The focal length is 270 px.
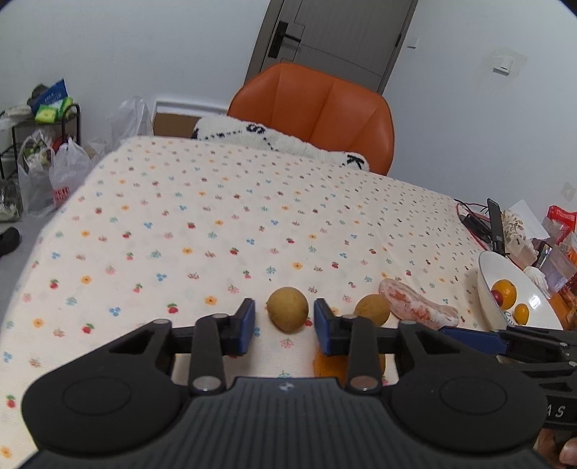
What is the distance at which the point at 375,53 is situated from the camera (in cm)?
136.4

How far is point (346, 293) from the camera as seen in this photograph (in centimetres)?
21.3

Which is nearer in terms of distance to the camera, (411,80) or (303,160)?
(303,160)

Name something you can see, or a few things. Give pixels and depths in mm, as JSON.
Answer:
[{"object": "counter", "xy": [180, 224], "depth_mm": 219}, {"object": "brown round fruit", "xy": [287, 308], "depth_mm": 156}]

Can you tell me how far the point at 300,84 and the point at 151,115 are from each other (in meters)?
1.020

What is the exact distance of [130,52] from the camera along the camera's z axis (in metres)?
1.041

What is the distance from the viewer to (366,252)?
26.9 centimetres

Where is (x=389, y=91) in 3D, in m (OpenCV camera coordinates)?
(0.688, -0.998, 1.497)

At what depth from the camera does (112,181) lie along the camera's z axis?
23.5cm

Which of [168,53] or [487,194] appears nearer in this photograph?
[487,194]

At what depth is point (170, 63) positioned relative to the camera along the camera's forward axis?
1.169 metres

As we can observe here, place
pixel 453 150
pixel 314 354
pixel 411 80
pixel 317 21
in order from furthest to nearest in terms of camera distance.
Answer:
pixel 411 80
pixel 317 21
pixel 453 150
pixel 314 354

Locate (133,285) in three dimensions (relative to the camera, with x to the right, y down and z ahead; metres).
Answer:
(-0.102, 0.030, 0.156)

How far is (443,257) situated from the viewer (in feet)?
1.044

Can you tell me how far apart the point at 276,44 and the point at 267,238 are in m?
1.506

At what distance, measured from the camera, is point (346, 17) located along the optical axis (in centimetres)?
117.5

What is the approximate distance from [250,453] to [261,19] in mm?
1694

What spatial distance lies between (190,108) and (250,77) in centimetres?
39.8
